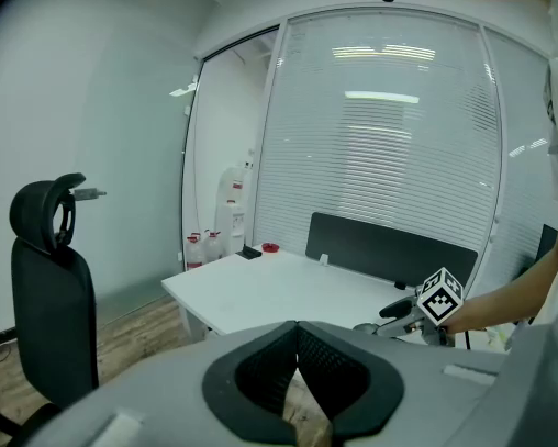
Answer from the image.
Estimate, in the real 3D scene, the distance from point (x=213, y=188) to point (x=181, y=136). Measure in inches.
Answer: approx. 33.3 in
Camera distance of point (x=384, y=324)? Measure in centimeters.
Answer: approx. 28.0 cm
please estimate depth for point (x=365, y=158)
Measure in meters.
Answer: approx. 0.694 m
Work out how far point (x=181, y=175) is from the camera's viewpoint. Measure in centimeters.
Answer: approx. 149.4 cm
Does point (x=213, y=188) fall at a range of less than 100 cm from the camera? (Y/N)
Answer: N
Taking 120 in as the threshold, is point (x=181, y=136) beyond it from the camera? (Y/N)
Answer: N
